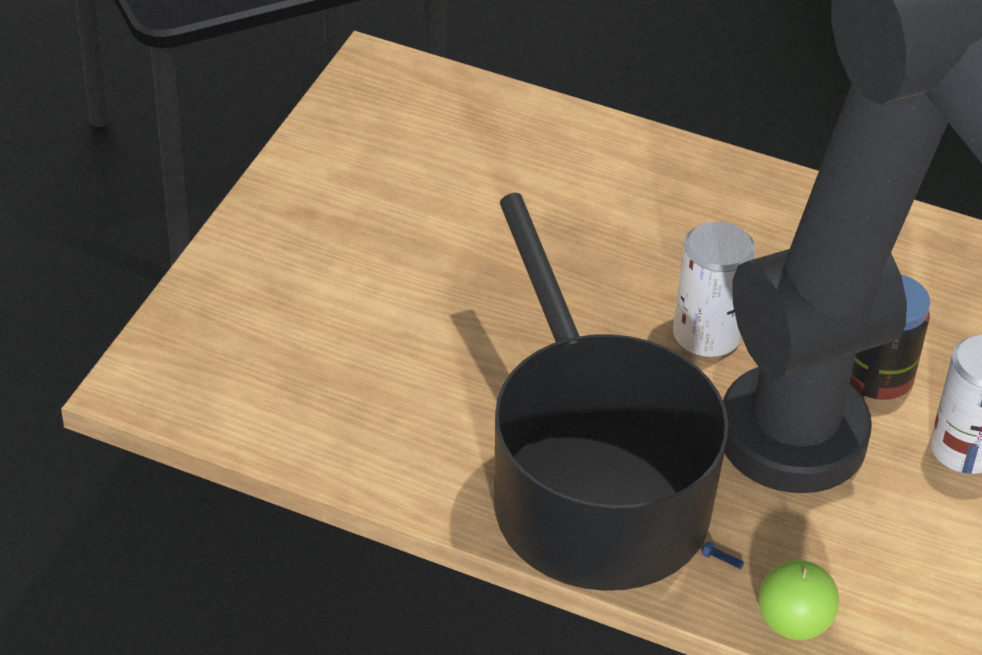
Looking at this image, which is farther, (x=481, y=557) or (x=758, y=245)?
(x=758, y=245)

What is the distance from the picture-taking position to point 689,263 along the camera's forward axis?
2.091 m

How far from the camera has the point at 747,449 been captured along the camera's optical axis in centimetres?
203.7

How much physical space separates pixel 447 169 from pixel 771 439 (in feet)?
1.611

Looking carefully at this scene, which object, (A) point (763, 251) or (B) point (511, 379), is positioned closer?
(B) point (511, 379)

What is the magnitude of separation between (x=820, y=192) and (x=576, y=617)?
110.8 centimetres

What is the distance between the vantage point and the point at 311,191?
7.568 feet

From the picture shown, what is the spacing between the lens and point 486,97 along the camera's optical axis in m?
2.419

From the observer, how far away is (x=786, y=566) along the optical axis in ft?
6.285

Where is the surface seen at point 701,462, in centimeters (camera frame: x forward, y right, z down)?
(204.1, 18.9, 12.1)

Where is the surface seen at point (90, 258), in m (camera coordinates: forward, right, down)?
(3.223, -0.568, -0.098)

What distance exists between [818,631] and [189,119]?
179.1cm

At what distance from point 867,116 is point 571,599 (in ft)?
1.690

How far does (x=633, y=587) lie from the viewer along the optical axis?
6.448 ft

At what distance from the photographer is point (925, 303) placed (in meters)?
2.069

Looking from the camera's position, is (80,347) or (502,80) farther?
(80,347)

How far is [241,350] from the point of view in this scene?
7.051ft

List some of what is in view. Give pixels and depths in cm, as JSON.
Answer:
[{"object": "can", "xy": [710, 288], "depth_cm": 209.3}]
